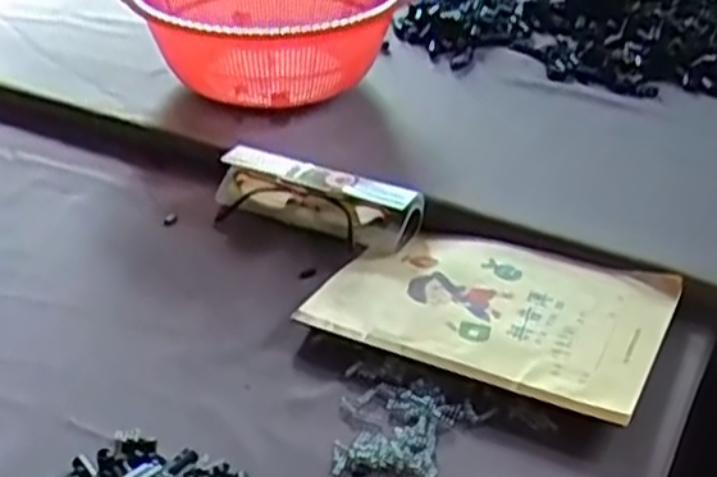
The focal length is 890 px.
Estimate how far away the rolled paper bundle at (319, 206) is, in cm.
63.8
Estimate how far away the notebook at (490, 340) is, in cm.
55.6
